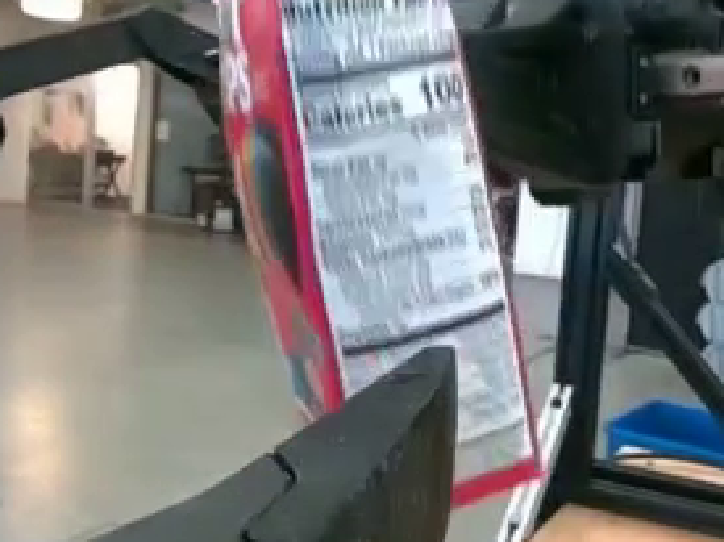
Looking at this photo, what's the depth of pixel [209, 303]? About 219.1in.
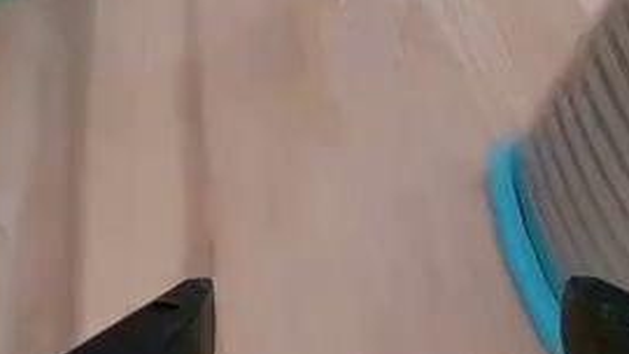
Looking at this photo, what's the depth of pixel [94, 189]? About 11.3in.
